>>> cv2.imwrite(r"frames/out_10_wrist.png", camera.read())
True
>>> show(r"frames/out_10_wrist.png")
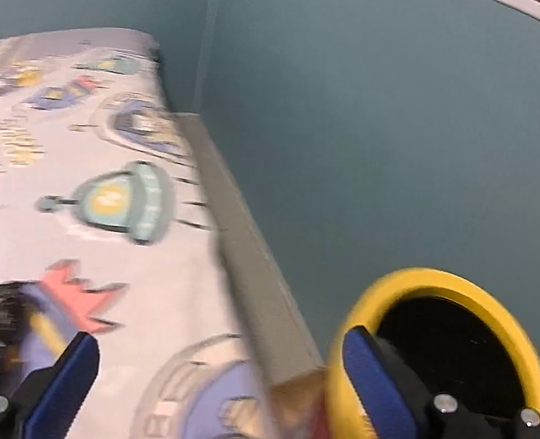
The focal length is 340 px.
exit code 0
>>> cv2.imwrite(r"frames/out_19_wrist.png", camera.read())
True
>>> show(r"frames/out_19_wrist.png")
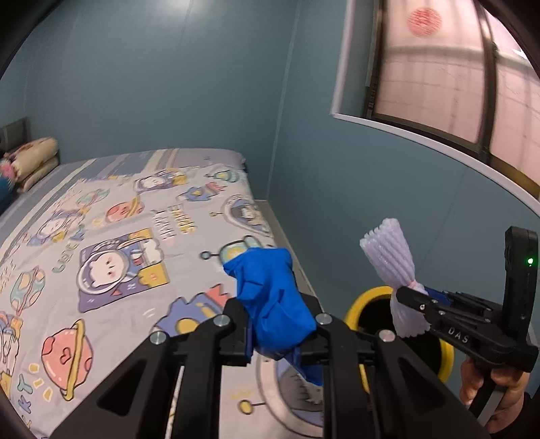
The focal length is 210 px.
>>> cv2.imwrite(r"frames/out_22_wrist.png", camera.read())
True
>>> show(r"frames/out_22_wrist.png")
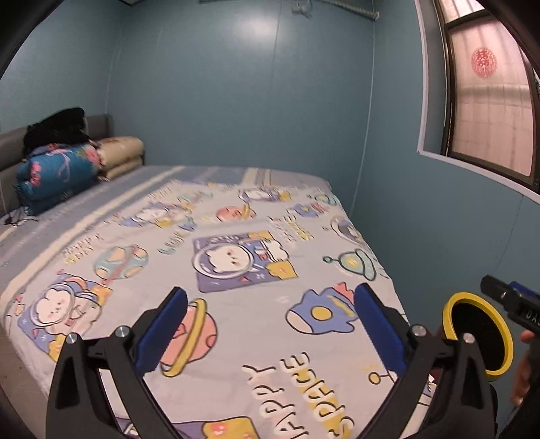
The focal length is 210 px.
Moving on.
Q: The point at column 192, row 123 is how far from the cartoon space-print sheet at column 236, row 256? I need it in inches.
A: 61.0 inches
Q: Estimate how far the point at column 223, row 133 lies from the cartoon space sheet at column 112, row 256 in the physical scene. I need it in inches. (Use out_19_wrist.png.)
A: 52.7 inches
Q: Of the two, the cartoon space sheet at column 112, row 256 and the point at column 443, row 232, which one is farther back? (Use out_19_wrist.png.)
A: The cartoon space sheet at column 112, row 256
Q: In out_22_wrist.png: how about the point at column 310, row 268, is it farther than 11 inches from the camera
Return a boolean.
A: True
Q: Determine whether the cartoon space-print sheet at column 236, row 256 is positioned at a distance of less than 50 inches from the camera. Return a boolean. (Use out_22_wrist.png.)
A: True
